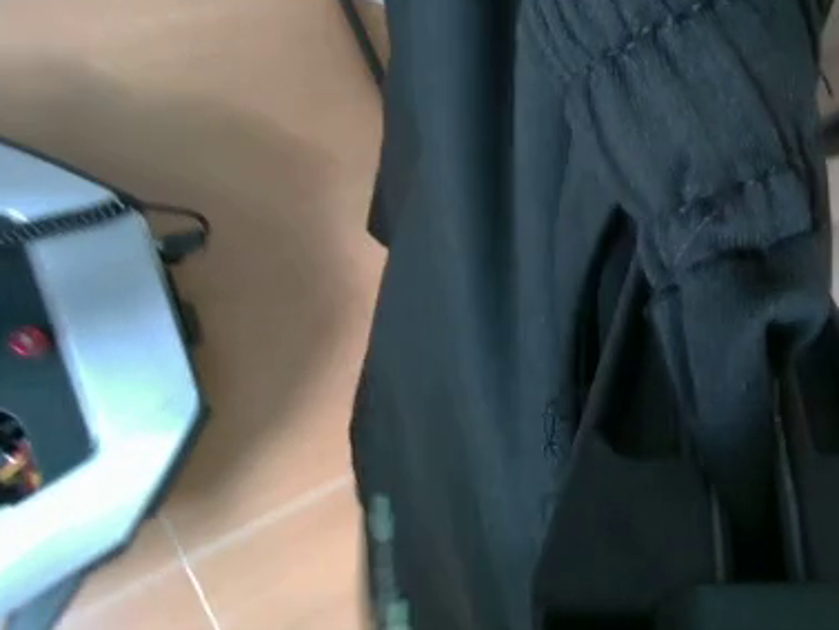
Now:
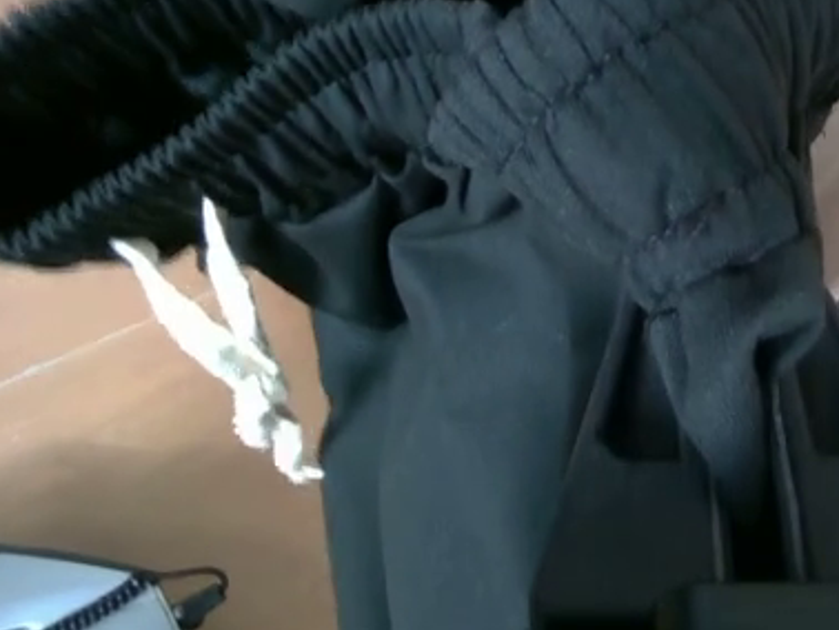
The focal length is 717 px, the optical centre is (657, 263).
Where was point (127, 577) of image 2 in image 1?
[112, 197]
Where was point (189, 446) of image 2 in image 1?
[191, 98]
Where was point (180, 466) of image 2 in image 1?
[176, 113]
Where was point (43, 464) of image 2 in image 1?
[37, 73]
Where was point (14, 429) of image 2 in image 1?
[7, 28]
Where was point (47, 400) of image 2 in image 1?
[43, 8]
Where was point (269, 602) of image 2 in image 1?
[249, 264]
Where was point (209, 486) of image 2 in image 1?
[203, 141]
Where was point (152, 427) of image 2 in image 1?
[150, 65]
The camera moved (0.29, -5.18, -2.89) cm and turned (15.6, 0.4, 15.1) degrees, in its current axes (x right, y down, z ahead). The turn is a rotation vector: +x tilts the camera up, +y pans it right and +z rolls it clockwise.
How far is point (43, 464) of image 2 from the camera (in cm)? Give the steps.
Match in image 1: (37, 73)
Lens distortion: too large to triangulate
Depth by eye ≈ 99.0 cm
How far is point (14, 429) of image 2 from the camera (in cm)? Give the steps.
Match in image 1: (7, 28)
Lens distortion: too large to triangulate
Depth by eye ≈ 99.9 cm
